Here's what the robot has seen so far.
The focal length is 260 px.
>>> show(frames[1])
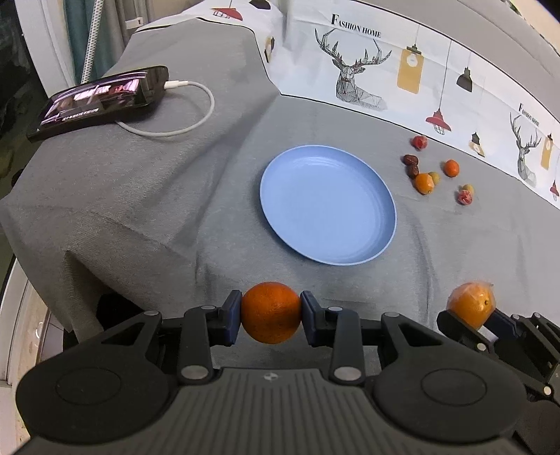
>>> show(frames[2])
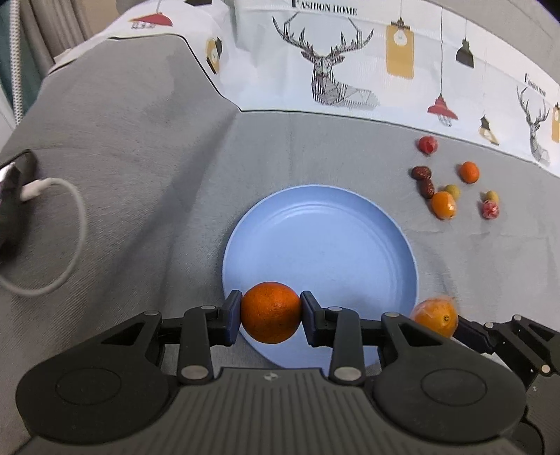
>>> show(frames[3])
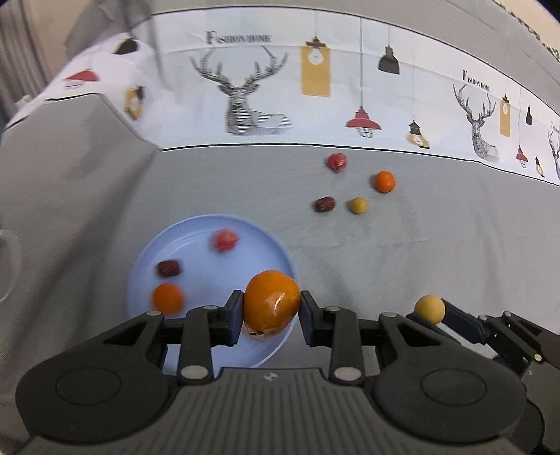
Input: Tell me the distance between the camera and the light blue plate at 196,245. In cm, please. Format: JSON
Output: {"answer_cm": 32.6}
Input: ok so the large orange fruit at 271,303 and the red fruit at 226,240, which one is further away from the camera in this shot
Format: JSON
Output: {"answer": "red fruit"}
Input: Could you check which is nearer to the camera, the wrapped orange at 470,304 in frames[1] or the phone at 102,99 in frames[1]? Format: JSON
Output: {"answer": "wrapped orange"}
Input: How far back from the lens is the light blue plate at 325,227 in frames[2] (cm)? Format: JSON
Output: {"answer_cm": 28.4}
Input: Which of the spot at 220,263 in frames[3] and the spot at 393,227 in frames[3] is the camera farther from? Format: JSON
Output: {"answer": "spot at 393,227 in frames[3]"}
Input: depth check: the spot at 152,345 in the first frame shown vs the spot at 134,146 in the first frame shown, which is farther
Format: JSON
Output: {"answer": "spot at 134,146 in the first frame shown"}
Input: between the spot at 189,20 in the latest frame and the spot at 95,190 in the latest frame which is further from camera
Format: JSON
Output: {"answer": "spot at 189,20 in the latest frame"}
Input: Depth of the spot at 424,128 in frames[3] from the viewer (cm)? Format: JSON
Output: {"answer_cm": 49.9}
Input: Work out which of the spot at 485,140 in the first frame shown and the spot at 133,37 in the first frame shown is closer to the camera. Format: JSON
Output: {"answer": "spot at 133,37 in the first frame shown"}
